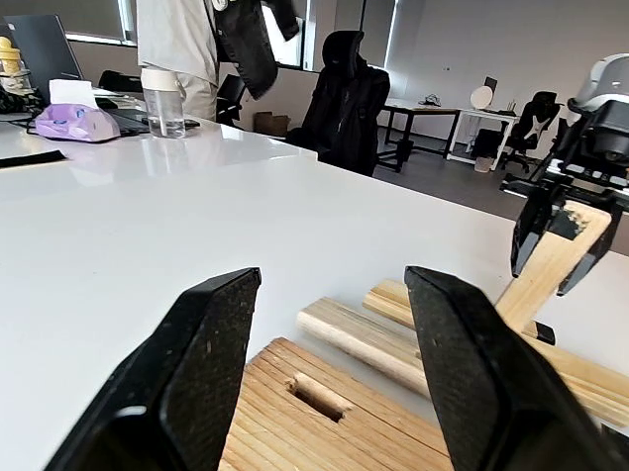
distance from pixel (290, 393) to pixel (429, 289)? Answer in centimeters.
13.1 centimeters
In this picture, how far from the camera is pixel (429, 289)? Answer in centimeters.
7.7 centimeters
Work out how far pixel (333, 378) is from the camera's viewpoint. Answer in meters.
0.178 meters
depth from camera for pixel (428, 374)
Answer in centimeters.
7.9 centimeters
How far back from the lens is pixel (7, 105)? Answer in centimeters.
77.5 centimeters
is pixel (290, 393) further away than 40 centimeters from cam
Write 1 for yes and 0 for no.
0
